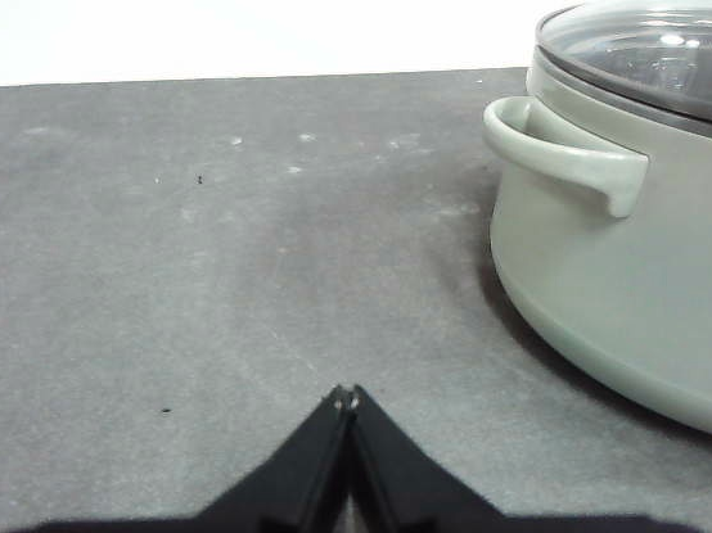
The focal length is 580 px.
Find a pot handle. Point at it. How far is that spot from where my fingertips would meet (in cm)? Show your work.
Where the fingertips would meet: pixel (347, 404), depth ≈ 13.3 cm
Pot handle: pixel (582, 158), depth ≈ 20.4 cm
Ahead = object depth − fingertip depth = 20.4 − 13.3 = 7.1 cm
Right of the fingertips ≈ 8.2 cm
Down from the fingertips ≈ -7.2 cm
Total distance = √(ahead² + right² + down²) = √(7.1² + 8.2² + (-7.2)²) = 13.0 cm
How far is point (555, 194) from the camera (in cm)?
24.5
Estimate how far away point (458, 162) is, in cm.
49.9
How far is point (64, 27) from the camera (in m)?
0.64
